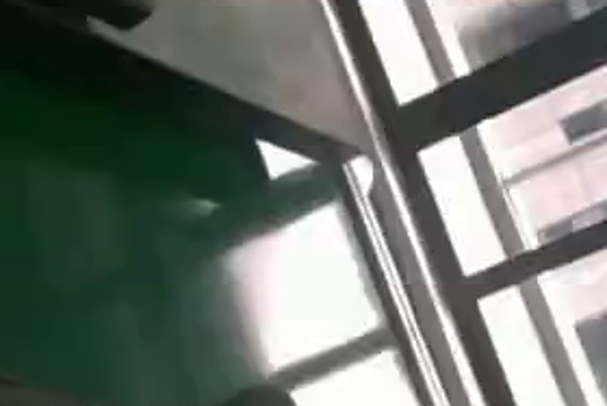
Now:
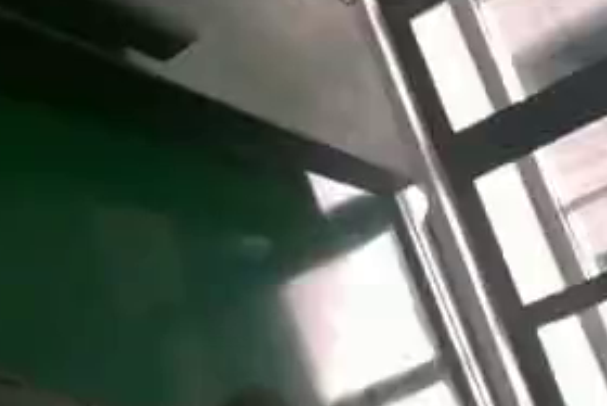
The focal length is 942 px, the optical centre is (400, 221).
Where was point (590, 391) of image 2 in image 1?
[529, 361]
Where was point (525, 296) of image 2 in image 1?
[467, 267]
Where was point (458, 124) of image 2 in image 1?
[403, 97]
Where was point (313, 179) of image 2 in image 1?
[263, 148]
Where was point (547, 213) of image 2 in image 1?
[489, 186]
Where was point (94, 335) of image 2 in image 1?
[57, 295]
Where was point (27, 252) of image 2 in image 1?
out of view
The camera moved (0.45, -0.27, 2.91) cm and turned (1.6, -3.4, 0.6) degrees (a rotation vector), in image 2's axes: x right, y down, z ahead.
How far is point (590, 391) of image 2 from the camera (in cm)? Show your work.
Match in image 1: (529, 361)
Lens distortion: small
Corrected for the turn = (529, 361) rotated by (-1.6, 3.4, -0.6) degrees = (589, 388)
Disparity in y = 388 − 391 = -3 px, too small to triangulate
Depth ≈ 326.0 cm
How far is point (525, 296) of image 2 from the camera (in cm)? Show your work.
Match in image 1: (467, 267)
Lens distortion: small
Corrected for the turn = (467, 267) rotated by (-1.6, 3.4, -0.6) degrees = (524, 293)
Disparity in y = 293 − 296 = -3 px, too small to triangulate
Depth ≈ 337.8 cm
